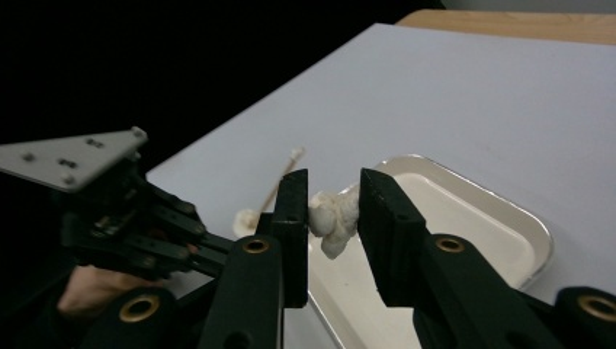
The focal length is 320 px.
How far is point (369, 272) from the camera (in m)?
0.241
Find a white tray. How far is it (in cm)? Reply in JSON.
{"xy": [465, 211], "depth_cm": 24.4}
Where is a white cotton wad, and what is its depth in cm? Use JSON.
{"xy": [331, 207], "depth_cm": 10.1}
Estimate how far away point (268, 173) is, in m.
0.396
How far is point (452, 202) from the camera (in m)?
0.254
